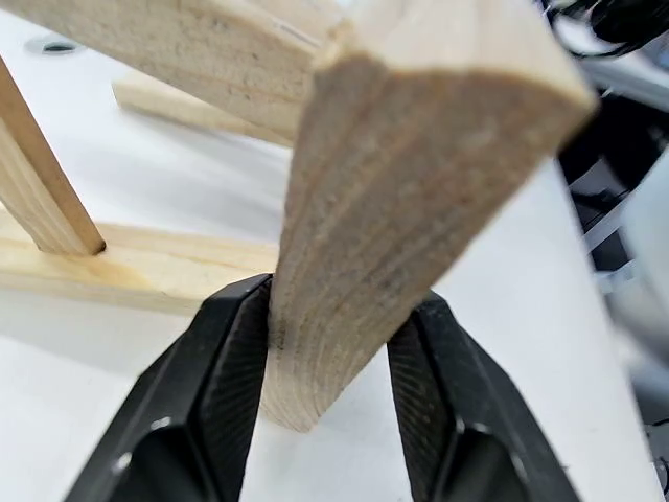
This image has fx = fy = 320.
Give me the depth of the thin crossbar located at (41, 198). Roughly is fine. approx. 11 cm
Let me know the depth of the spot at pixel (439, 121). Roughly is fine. approx. 4 cm
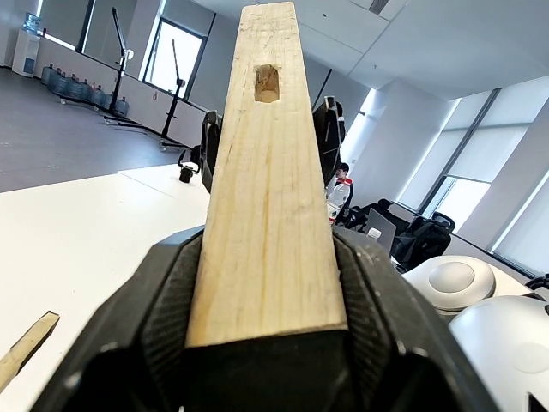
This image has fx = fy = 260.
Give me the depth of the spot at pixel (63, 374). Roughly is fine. approx. 4 cm
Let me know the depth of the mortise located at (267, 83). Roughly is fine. approx. 14 cm
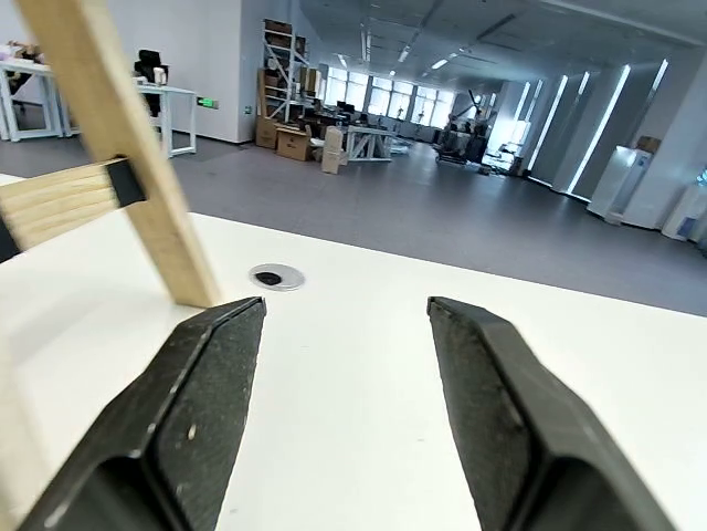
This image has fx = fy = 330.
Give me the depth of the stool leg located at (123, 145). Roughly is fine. approx. 20 cm
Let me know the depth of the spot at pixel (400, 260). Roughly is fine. approx. 44 cm
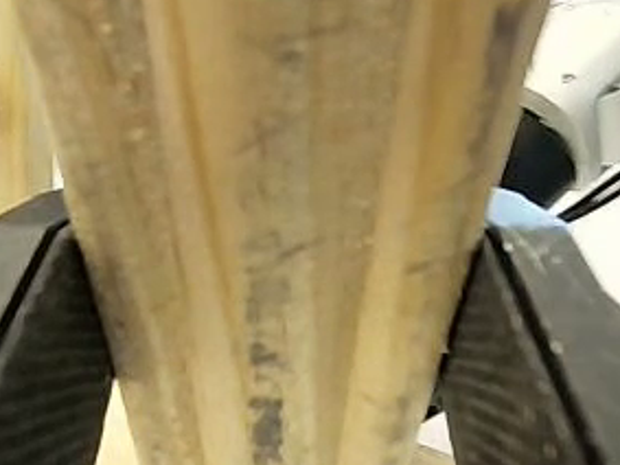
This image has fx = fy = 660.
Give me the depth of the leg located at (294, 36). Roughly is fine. approx. 5 cm
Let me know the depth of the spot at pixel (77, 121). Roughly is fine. approx. 6 cm
